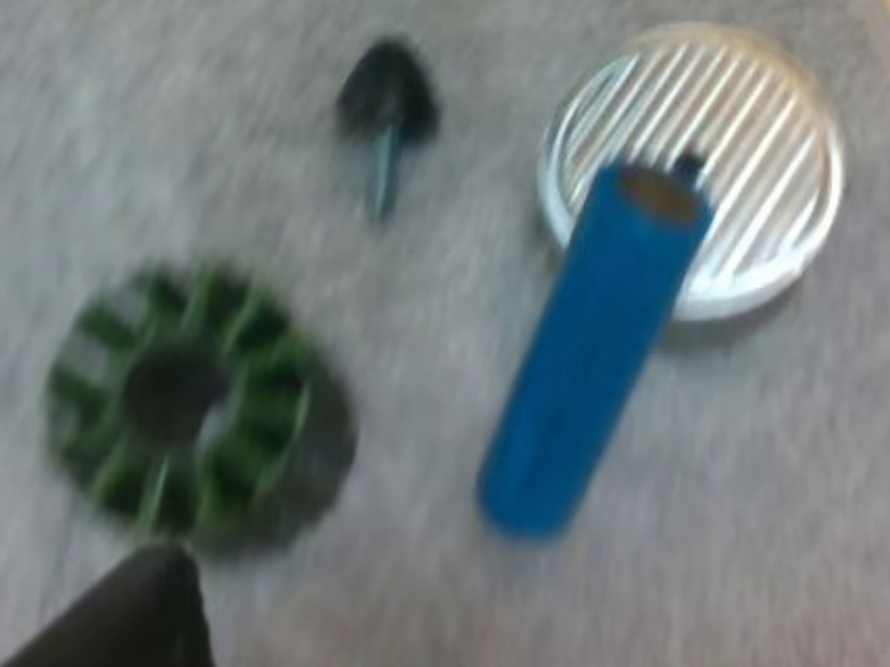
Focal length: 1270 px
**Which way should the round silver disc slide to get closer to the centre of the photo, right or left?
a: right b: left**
b

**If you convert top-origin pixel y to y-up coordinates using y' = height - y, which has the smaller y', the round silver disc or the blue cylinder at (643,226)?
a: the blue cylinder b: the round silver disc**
a

